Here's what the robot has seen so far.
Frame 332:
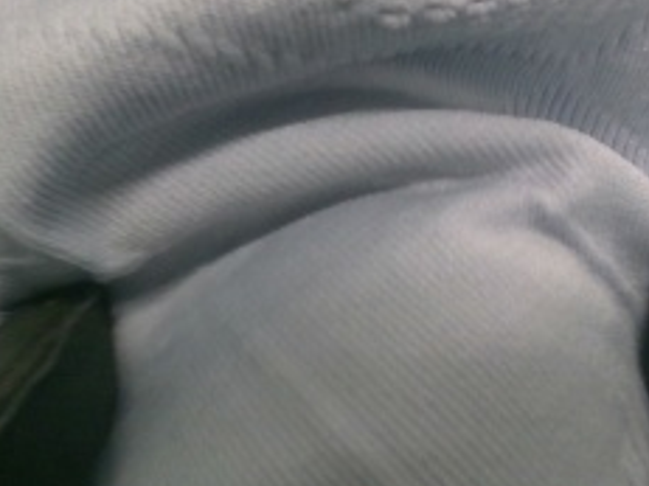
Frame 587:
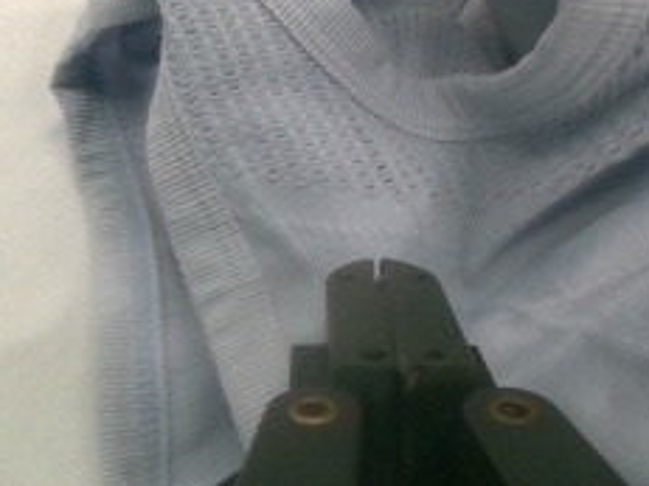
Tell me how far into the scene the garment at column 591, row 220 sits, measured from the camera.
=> 13.6 cm
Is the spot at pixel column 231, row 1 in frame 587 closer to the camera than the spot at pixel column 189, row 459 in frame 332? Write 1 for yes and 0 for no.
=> 0
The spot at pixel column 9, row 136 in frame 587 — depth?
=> 15.2 cm
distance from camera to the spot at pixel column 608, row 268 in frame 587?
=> 12.8 cm
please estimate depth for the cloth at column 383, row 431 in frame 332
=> 7.7 cm
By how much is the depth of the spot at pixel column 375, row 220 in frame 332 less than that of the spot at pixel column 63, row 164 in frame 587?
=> 6.0 cm
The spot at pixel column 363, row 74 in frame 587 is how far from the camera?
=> 14.2 cm
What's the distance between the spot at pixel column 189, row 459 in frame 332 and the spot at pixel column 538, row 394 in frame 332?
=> 4.8 cm
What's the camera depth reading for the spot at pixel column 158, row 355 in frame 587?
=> 11.5 cm
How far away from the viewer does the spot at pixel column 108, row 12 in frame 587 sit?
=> 13.1 cm
